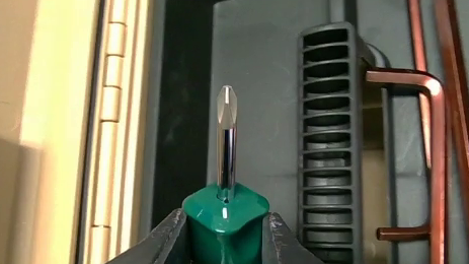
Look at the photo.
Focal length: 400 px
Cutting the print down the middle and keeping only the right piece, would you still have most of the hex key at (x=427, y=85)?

yes

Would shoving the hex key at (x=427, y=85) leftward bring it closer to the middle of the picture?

yes

